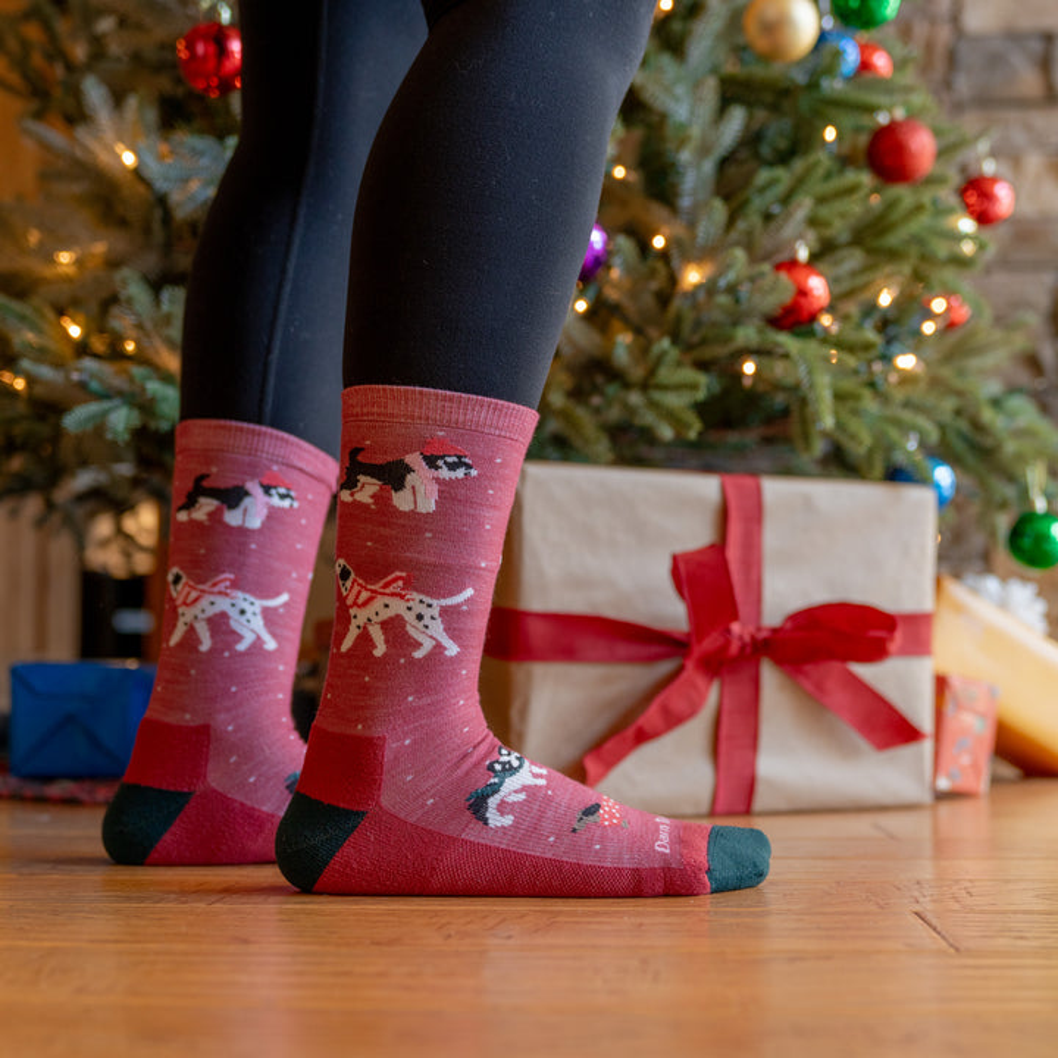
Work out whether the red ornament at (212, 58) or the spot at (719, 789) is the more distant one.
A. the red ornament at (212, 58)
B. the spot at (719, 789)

A.

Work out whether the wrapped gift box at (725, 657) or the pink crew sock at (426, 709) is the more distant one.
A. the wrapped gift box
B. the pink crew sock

A.

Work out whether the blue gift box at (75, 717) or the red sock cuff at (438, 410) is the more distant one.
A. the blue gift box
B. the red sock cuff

A.

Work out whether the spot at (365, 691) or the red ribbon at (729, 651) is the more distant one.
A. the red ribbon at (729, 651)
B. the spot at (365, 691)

A.

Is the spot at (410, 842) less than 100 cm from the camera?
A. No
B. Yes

B.

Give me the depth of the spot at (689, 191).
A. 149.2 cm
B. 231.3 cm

A.

